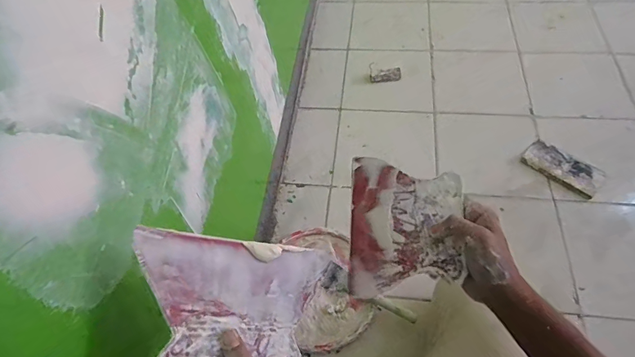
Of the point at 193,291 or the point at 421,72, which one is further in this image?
the point at 421,72

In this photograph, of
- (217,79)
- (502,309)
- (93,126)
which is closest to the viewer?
(93,126)

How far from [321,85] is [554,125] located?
717 mm

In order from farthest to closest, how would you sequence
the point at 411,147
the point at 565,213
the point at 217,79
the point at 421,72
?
1. the point at 421,72
2. the point at 411,147
3. the point at 565,213
4. the point at 217,79

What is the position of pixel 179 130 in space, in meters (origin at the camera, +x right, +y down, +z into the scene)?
(-0.192, -0.067, 0.539)

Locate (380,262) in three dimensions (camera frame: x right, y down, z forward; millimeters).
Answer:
(72, 96, 442)

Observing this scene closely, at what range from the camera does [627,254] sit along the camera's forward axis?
35.28 inches

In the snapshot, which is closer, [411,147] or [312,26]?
[411,147]

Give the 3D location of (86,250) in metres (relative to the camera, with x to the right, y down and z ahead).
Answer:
(-0.224, 0.070, 0.378)

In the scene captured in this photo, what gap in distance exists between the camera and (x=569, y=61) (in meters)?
1.248

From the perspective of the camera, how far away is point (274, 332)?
415 millimetres

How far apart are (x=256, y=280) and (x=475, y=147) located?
88.8 cm

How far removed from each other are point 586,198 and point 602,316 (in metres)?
0.303

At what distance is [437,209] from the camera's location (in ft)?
1.518

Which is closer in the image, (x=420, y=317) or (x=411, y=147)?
(x=420, y=317)

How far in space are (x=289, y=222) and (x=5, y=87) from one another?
0.806 m

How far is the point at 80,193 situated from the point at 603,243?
1079 millimetres

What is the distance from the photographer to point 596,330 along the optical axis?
33.56 inches

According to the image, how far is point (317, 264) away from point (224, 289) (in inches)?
4.59

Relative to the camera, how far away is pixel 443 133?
1.170 meters

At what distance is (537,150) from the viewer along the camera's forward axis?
109.7 centimetres

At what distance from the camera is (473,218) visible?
443 millimetres

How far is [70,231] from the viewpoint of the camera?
0.356 metres
